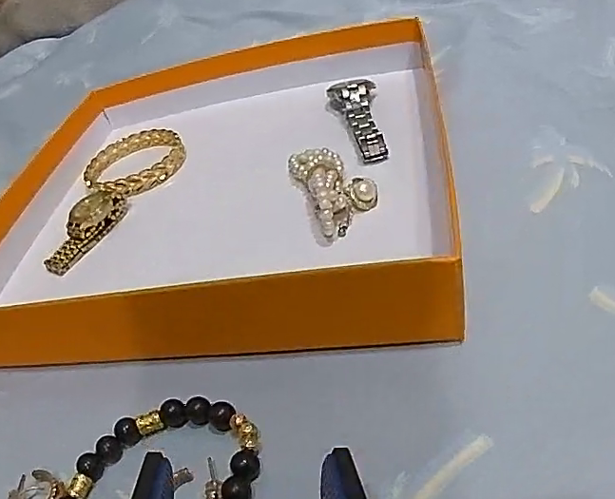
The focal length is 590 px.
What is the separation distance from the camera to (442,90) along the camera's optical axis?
295mm

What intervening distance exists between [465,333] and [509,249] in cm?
4.2

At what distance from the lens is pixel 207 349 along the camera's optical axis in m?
0.184

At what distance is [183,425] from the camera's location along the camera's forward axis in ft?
0.553

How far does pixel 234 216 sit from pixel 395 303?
4.28 inches

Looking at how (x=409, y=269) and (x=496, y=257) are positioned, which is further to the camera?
(x=496, y=257)

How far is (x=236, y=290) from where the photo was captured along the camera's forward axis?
0.543 ft

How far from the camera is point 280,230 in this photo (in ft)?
0.769

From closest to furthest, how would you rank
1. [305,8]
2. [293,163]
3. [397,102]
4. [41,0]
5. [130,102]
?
[293,163] < [397,102] < [130,102] < [305,8] < [41,0]

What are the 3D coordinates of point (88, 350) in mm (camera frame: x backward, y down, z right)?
(-192, 34, -76)

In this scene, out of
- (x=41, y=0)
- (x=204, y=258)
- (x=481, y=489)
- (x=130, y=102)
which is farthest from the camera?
(x=41, y=0)

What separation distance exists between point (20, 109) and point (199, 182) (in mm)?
259

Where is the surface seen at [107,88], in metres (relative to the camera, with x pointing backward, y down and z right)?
(-0.350, -0.105, -0.123)

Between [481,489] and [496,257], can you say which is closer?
[481,489]

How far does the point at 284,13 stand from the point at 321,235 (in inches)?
10.27

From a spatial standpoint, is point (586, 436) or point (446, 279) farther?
point (446, 279)

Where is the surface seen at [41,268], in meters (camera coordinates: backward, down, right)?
(-0.261, 0.007, -0.126)

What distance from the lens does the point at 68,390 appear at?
0.629 feet

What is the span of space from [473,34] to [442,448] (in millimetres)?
277

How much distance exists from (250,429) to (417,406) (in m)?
0.047

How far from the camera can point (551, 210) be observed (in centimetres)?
20.5

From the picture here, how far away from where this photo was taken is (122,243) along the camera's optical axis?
258mm

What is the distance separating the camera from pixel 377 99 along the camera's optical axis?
302mm
